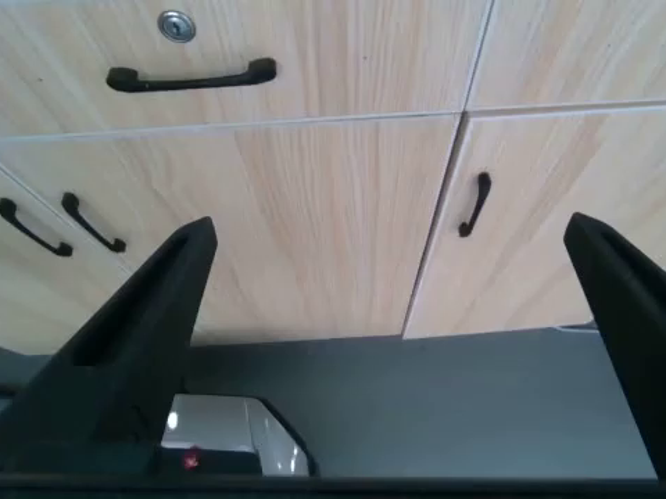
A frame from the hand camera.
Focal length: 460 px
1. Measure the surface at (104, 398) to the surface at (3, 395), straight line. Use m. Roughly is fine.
1.40 m
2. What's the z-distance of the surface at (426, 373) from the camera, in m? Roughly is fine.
1.14 m
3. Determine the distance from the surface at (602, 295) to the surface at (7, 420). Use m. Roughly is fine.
0.12 m
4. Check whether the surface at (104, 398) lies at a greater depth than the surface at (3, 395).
no
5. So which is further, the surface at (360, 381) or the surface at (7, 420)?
the surface at (360, 381)
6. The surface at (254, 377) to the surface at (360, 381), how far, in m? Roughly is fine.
0.27 m
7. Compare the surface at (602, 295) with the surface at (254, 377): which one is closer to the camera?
the surface at (602, 295)
